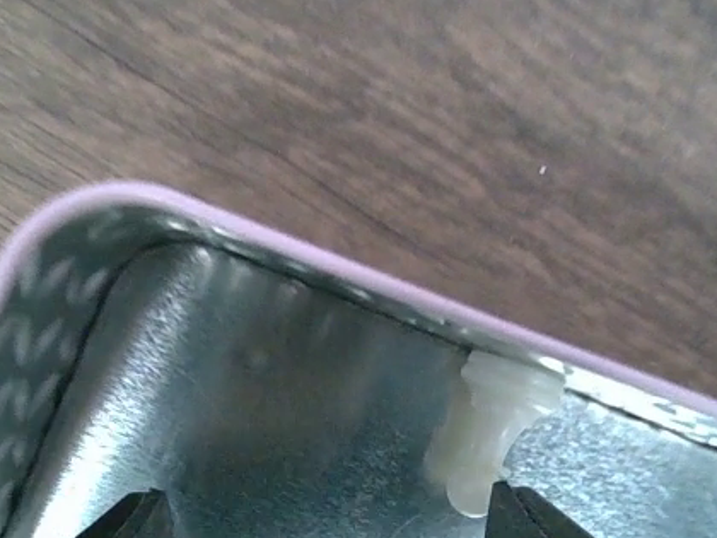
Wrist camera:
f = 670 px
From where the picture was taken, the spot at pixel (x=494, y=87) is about 12.4 cm away.
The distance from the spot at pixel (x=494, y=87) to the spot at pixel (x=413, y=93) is 1.5 cm.
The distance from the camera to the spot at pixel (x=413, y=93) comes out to 12.2 cm.
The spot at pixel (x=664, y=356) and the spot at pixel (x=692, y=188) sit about 3.2 cm from each other.
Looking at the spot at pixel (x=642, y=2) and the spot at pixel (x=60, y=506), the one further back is the spot at pixel (x=642, y=2).
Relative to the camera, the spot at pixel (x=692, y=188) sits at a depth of 12.7 cm.
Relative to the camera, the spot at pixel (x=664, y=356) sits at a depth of 12.3 cm.
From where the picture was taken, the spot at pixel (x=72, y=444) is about 10.6 cm away.
